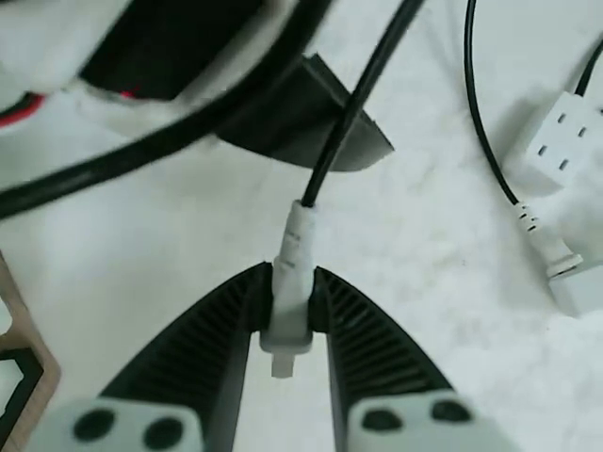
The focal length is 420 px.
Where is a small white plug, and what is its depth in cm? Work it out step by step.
Position in the image: (287, 338)
Opposite edges: (279, 377), (309, 208)
Apparent size = √((309 − 279)² + (377 − 208)²) = 172 px
Physical size ≈ 5.4 cm
Depth = focal length × physical size ÷ apparent size = 420 × 5.4 ÷ 172 = 13.2 cm
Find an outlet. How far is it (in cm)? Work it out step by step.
Position in the image: (556, 143)
Opposite edges: (527, 124), (582, 167)
Apparent size = √((582 − 527)² + (167 − 124)²) = 70 px
Physical size ≈ 3.2 cm
Depth = focal length × physical size ÷ apparent size = 420 × 3.2 ÷ 70 = 19.2 cm
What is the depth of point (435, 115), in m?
0.225
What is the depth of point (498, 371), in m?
0.199
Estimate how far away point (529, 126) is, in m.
0.214
